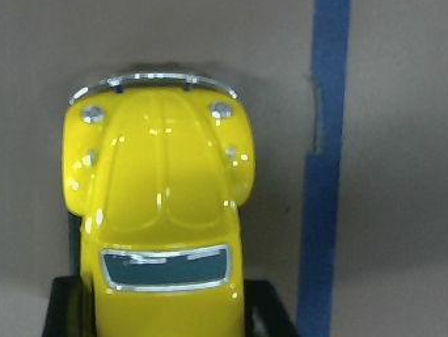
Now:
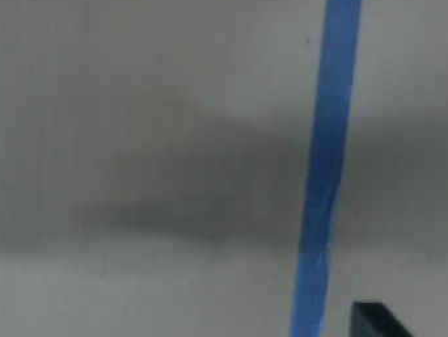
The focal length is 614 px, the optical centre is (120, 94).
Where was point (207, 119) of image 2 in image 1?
hidden
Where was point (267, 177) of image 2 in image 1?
hidden
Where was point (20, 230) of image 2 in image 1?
out of view
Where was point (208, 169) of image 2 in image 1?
hidden
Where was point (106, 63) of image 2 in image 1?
hidden
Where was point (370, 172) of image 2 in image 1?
[359, 319]
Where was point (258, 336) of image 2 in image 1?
out of view
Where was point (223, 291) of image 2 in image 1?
out of view
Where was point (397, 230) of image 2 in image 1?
out of view
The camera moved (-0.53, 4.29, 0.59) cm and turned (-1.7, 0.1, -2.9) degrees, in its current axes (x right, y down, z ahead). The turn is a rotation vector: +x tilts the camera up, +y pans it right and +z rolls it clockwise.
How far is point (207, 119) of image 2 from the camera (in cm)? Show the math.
Same point in image 1: hidden, so can't triangulate
Depth by eye ≈ 17.7 cm
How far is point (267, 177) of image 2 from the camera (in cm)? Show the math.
Same point in image 1: hidden, so can't triangulate
Depth by eye ≈ 18.1 cm
